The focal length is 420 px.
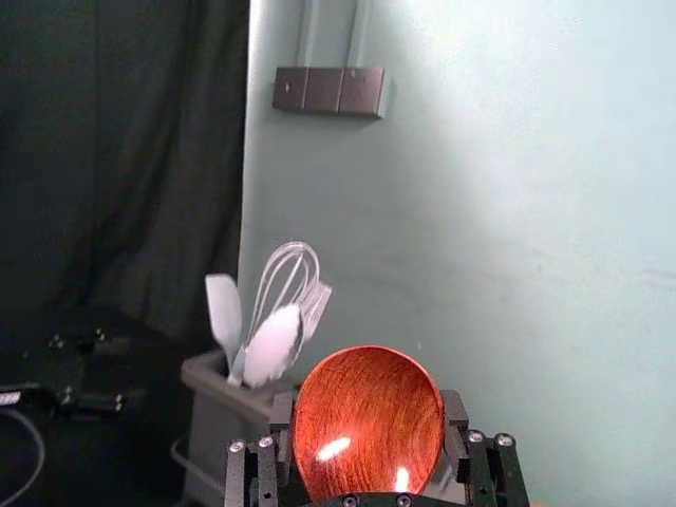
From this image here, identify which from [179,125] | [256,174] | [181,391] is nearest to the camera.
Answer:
[181,391]

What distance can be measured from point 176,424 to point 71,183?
1.647 feet

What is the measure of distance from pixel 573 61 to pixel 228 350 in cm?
69.6

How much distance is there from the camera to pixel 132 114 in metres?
0.807

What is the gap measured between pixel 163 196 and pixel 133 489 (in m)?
0.636

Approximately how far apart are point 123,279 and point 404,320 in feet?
1.976

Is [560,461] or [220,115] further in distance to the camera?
[220,115]

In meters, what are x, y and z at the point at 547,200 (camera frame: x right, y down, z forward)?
(0.357, -0.092, 0.701)

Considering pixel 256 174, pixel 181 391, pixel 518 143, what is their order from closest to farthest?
1. pixel 181 391
2. pixel 518 143
3. pixel 256 174

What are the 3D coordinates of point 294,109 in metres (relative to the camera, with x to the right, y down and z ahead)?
(-0.094, -0.317, 0.906)

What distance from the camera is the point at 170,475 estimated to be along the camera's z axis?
0.431 meters

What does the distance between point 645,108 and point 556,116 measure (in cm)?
12.2

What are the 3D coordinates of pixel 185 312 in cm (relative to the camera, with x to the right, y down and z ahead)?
(-35.6, 13.5, 97.3)

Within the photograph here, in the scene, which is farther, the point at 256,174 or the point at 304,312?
the point at 256,174

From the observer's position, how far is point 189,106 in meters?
0.894

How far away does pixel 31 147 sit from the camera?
691mm

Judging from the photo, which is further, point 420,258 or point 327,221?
point 327,221

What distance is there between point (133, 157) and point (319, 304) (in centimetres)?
67.0

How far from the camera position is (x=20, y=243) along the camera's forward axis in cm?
71.3

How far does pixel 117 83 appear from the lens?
774 mm

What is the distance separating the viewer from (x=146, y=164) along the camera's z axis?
0.854 metres

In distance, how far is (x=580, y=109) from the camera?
26.39 inches

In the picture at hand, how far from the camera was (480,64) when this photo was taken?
743 mm
